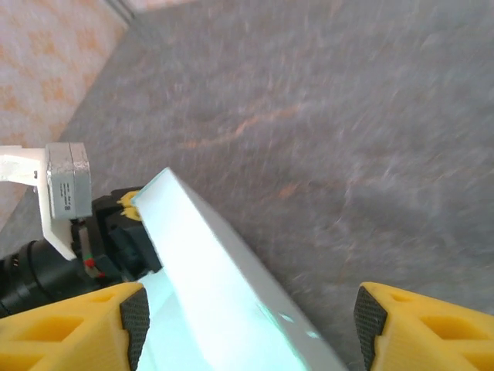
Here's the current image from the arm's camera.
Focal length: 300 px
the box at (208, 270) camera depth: 166 mm
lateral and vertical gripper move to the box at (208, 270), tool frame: Left by 23 mm, down by 43 mm
